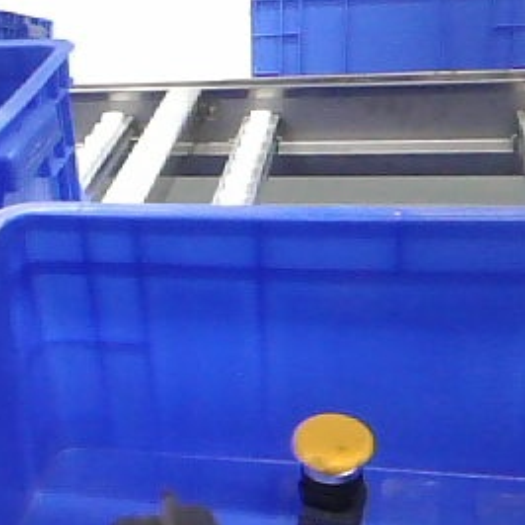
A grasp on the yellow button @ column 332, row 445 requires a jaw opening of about 3.8 cm.
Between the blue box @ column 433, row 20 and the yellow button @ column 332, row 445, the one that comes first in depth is the yellow button.
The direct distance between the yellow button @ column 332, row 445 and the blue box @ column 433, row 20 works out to 114.7 cm.
